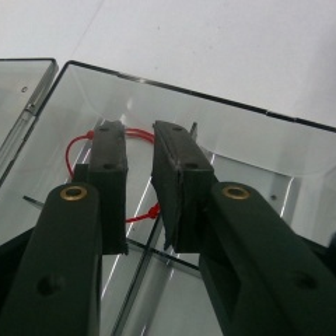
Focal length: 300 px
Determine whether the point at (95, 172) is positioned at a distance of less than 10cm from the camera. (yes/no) yes
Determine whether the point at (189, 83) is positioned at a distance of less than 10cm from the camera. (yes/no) no
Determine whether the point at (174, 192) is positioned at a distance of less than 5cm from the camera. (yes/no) no
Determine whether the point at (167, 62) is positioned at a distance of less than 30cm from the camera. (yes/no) yes
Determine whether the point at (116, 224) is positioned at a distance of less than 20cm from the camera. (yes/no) yes
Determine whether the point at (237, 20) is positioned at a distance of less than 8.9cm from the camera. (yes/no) no
